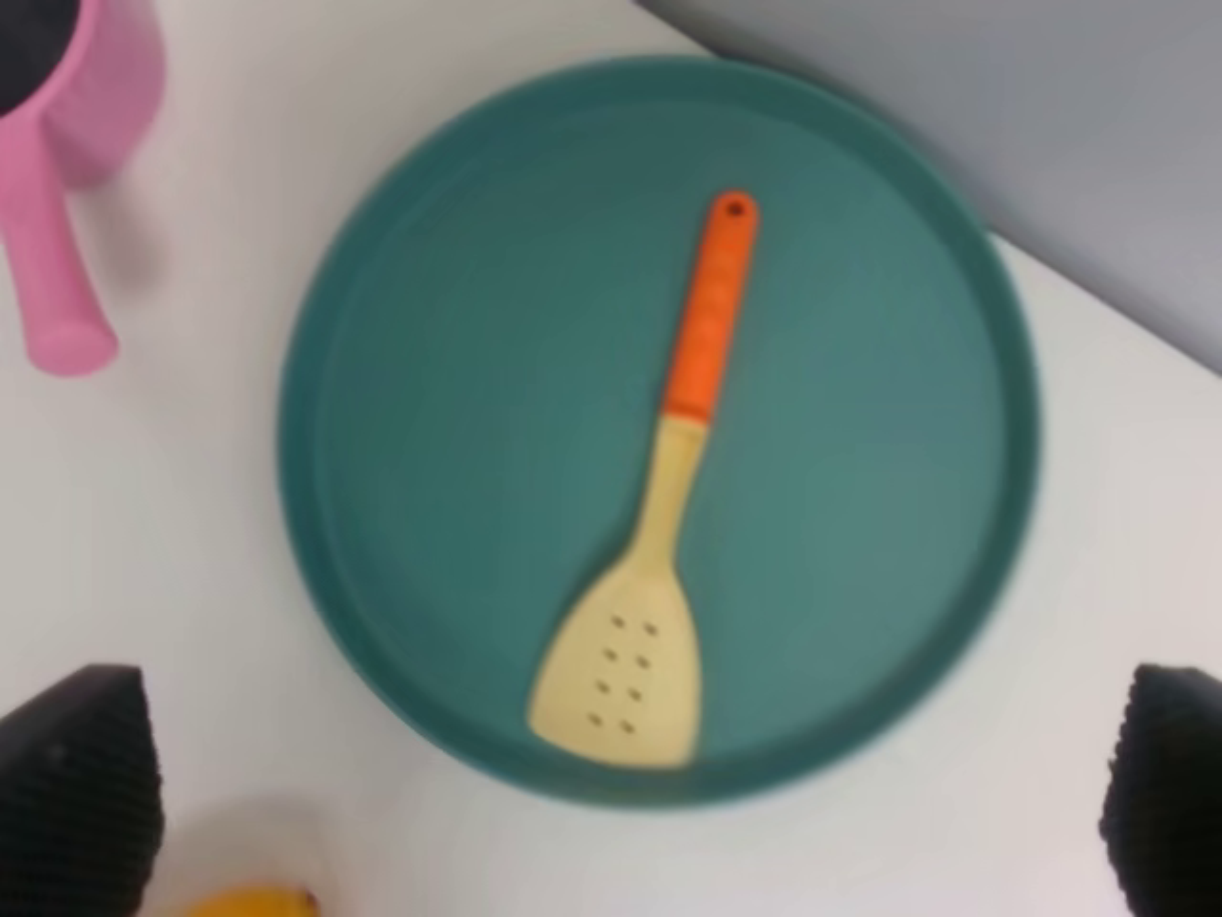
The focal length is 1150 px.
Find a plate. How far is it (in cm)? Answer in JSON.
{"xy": [422, 383], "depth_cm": 35.6}
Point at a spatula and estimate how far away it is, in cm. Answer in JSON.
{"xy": [659, 518], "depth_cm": 34.1}
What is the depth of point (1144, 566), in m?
0.35
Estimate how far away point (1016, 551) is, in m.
0.33
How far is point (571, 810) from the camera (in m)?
0.34
